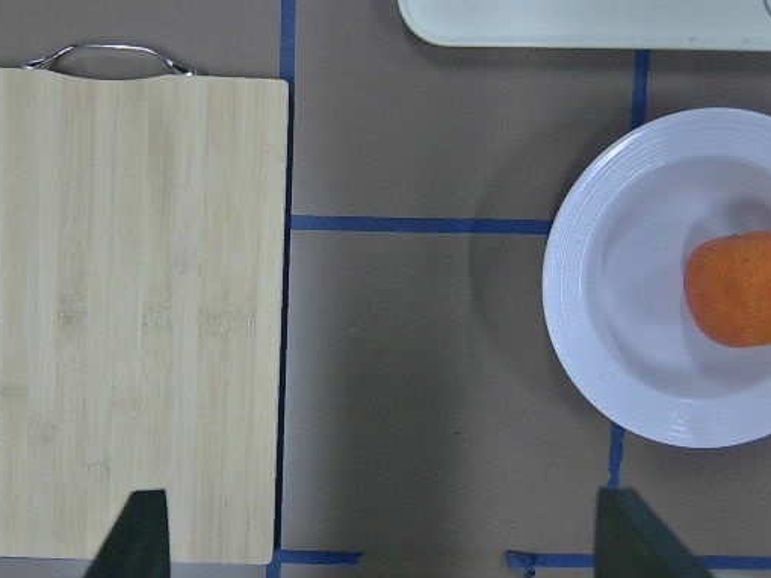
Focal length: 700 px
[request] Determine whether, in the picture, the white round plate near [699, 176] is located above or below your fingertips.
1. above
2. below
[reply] 1
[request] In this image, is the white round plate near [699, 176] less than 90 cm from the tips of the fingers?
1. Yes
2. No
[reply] 1
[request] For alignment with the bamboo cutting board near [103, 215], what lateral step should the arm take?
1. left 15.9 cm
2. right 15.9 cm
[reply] 1
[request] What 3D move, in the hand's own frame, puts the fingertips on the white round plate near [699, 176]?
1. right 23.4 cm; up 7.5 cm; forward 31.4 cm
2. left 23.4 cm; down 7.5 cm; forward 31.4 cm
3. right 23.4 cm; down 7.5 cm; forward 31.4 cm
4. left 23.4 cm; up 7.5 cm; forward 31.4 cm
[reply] 1
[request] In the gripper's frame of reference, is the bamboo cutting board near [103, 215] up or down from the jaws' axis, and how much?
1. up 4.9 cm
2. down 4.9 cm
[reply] 1
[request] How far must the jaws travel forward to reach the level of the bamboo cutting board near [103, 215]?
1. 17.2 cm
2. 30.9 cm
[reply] 2
